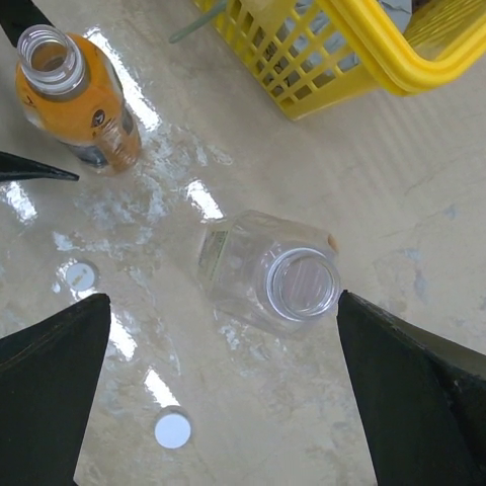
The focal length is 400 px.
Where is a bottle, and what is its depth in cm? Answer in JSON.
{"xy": [69, 86], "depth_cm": 21.4}
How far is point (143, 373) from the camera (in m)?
0.430
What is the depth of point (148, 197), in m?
0.420
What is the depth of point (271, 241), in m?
0.237
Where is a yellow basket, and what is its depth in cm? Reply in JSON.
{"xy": [257, 41], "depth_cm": 34.7}
